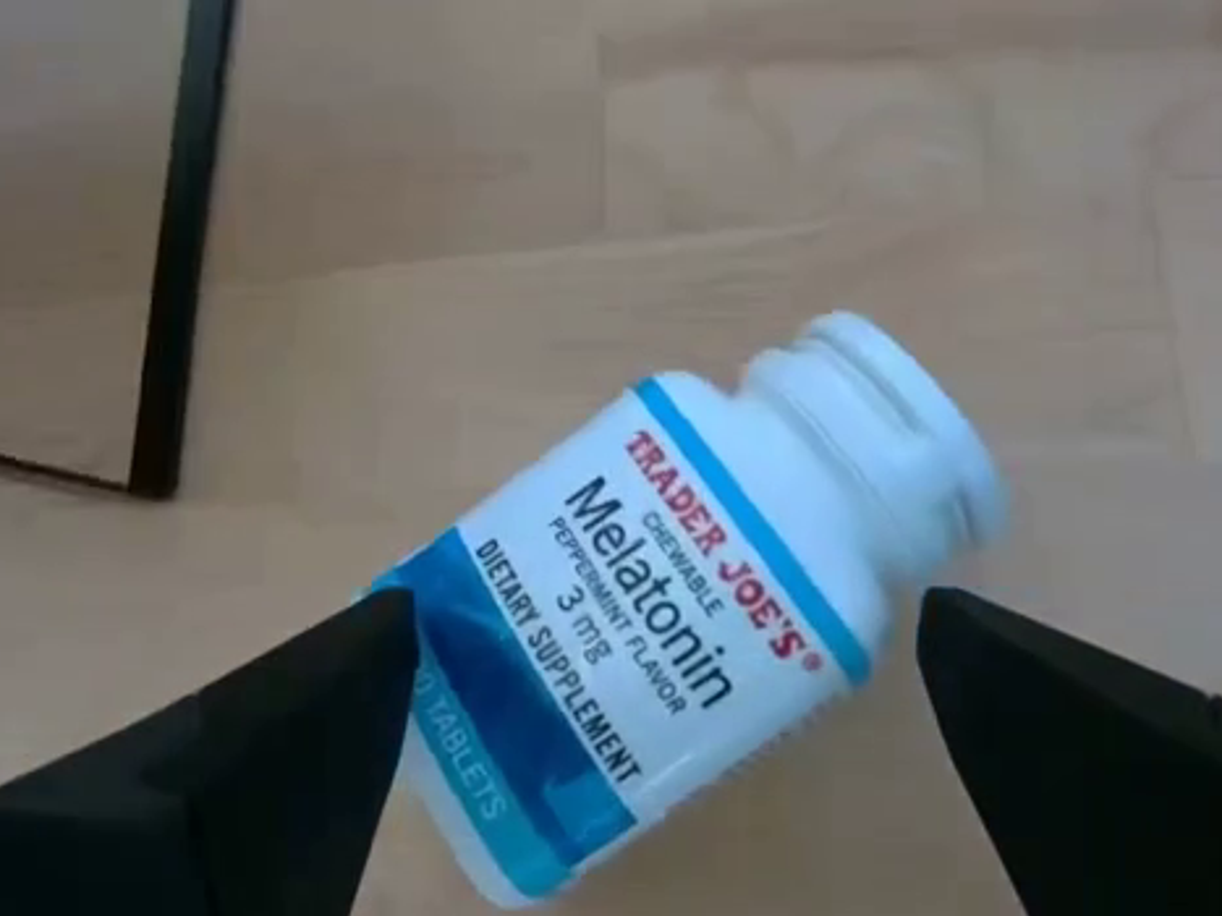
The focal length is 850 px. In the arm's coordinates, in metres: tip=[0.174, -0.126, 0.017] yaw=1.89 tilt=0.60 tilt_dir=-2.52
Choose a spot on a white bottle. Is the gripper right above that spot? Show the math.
White bottle: pixel (652, 590)
Where the gripper would land: (666, 620)
Offset right in the image ≈ 0.000 m
Offset up in the image ≈ 0.003 m
Image right, in the arm's axes = (cos(yaw), sin(yaw)) = (cos(1.89), sin(1.89)) = (-0.314, 0.949)
Image up, in the arm's axes = (-sin(yaw), cos(yaw)) = (-0.949, -0.314)
Move = offset right · image right + offset up · image up = 0.000 · (-0.314, 0.949) + 0.003 · (-0.949, -0.314) = (-0.003, -0.001) m
Target = tip + move = (0.174, -0.126) + (-0.003, -0.001) = (0.171, -0.127) m
Length of the move = √((-0.003)² + (-0.001)²) = 0.003 m
Lined up (within 0.02 m)? 0.003 < 0.02, so yes
